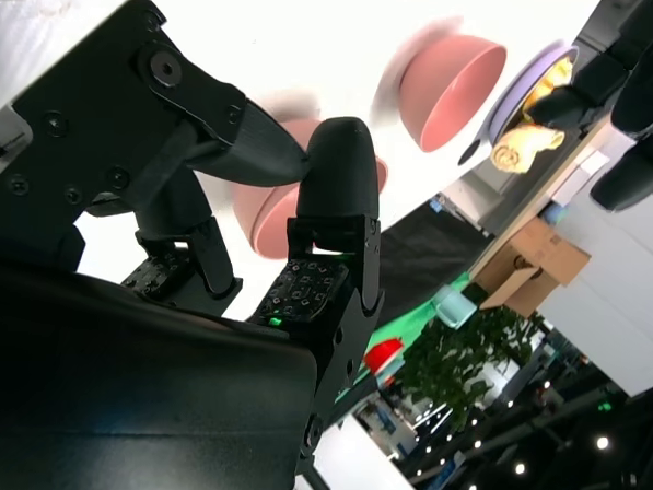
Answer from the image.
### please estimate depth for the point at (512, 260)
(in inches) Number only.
71.8

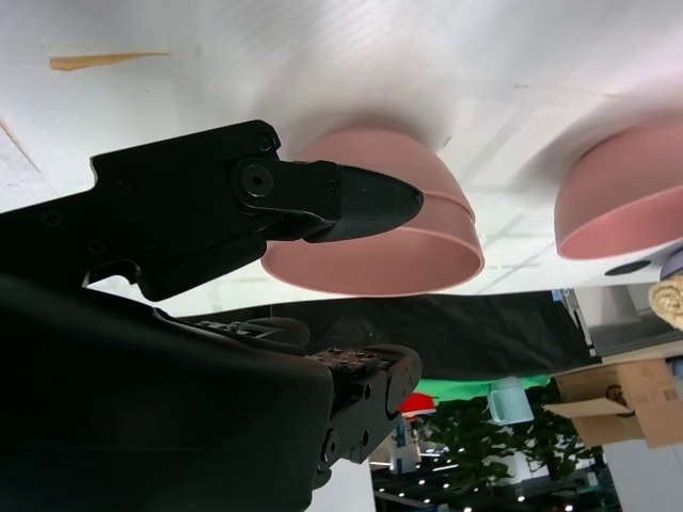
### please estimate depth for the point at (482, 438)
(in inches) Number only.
121.1

